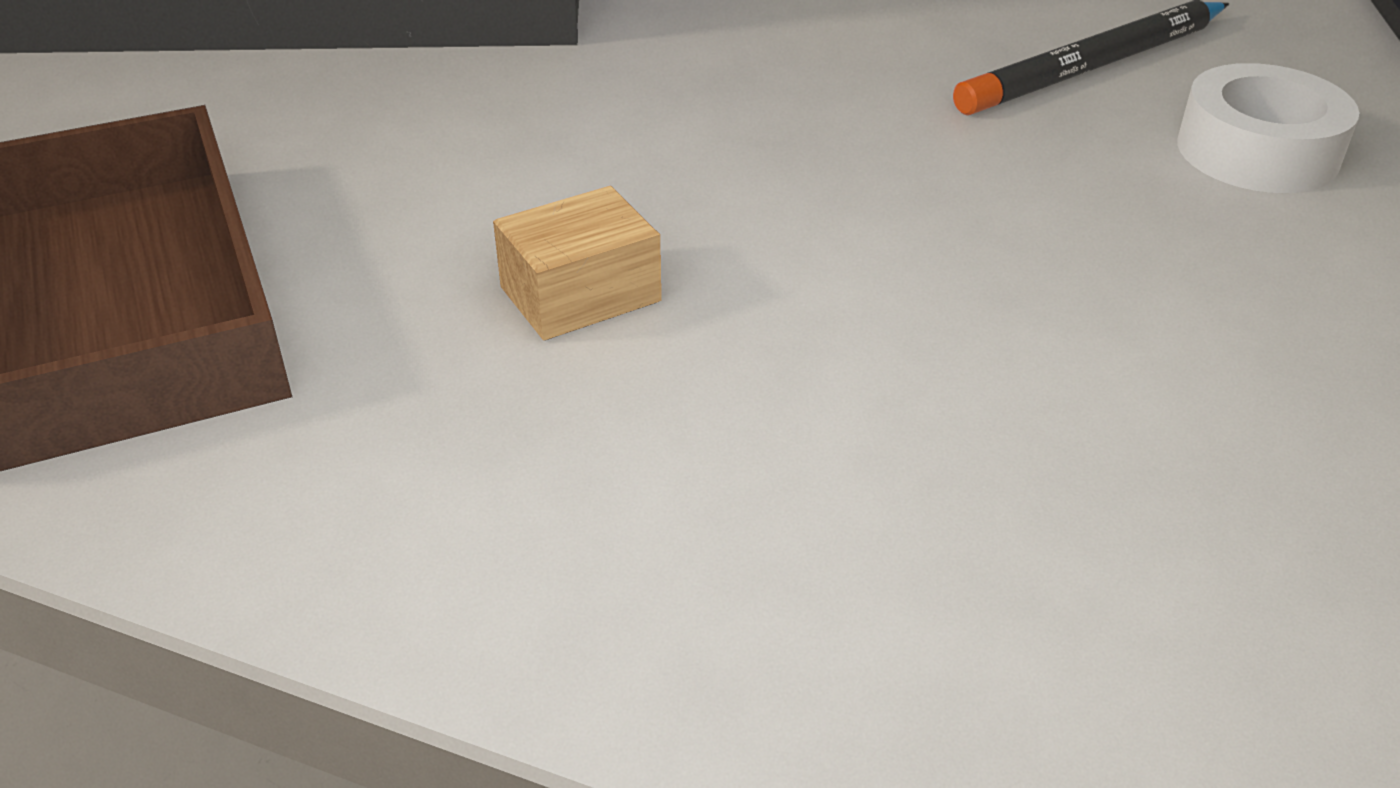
From the lens, the spot at pixel 989,678 is about 0.265 m away.
In this image, the depth of the block seen at 578,261 is roughly 0.338 m.
The depth of the marker seen at 1082,56 is 0.459 m.
The spot at pixel 174,189 appears at a camera distance of 0.401 m.
